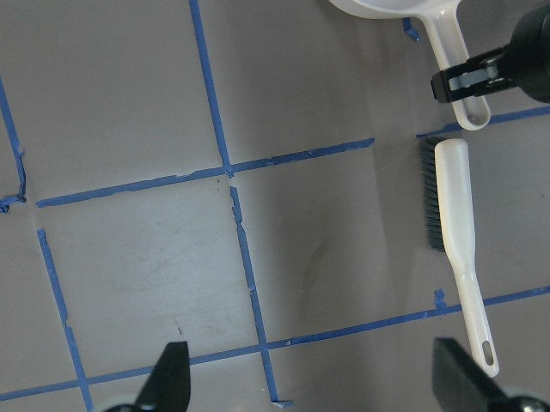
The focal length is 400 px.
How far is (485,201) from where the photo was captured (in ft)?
1.682

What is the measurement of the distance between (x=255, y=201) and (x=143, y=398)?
0.390 m

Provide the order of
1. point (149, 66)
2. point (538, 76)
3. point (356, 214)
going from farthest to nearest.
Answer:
point (356, 214) → point (149, 66) → point (538, 76)

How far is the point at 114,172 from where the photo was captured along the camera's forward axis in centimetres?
48.2

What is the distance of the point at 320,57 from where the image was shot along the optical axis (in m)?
0.475

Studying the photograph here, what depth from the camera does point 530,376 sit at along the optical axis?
55.5 cm

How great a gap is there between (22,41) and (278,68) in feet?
0.963

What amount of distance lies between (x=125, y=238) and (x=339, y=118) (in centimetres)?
30.2

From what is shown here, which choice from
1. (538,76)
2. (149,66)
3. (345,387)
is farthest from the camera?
(345,387)

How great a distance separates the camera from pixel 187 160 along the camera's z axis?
0.484 metres

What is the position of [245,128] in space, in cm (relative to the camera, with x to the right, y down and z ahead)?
(-3.9, -9.6, 48.3)

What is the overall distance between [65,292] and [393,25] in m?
0.518

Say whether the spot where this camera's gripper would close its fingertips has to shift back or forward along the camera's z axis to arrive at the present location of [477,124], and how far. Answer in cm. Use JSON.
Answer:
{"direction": "forward", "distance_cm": 24.9}

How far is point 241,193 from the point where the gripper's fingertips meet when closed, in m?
0.347

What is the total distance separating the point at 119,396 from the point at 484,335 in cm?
46.3

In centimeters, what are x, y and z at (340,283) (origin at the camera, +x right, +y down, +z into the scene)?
(8.3, 9.9, 51.9)

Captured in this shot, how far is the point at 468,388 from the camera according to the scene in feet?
0.386

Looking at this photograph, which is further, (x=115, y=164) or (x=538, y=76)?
(x=115, y=164)

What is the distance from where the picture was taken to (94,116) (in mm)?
470

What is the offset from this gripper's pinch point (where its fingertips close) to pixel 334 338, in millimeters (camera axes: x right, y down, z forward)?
(64, 117, 370)

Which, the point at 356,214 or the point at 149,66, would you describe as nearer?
the point at 149,66

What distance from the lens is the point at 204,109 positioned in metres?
0.476

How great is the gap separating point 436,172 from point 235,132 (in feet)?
0.839

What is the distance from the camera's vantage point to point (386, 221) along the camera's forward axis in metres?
0.509

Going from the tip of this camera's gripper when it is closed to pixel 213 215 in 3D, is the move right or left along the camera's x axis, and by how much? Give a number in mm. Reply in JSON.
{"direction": "left", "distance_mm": 92}

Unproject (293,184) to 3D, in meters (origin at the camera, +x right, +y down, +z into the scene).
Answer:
(0.020, -0.029, 0.496)
